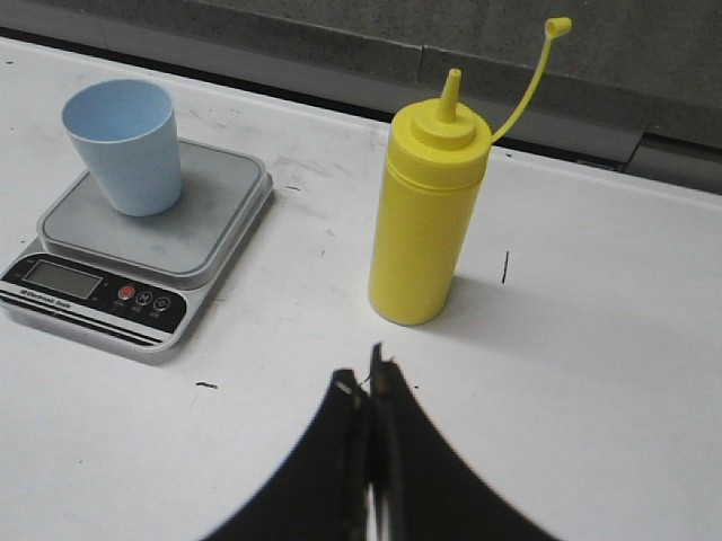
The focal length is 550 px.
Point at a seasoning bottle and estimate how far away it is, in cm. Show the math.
Position in the image: (429, 220)
Edge pixels: (391, 129), (485, 172)
Apparent size = √((485 − 391)² + (172 − 129)²) = 103 px
Real size ≈ 6.2 cm
Distance = focal length × real size / apparent size = 550 × 6.2 / 103 = 33.1 cm
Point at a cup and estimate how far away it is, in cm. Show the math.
Position in the image: (125, 148)
Edge pixels: (88, 167), (176, 123)
Apparent size = √((176 − 88)² + (167 − 123)²) = 98 px
Real size ≈ 6.9 cm
Distance = focal length × real size / apparent size = 550 × 6.9 / 98 = 38.7 cm
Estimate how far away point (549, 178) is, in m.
0.56
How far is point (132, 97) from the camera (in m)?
0.42
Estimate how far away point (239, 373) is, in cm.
39.8
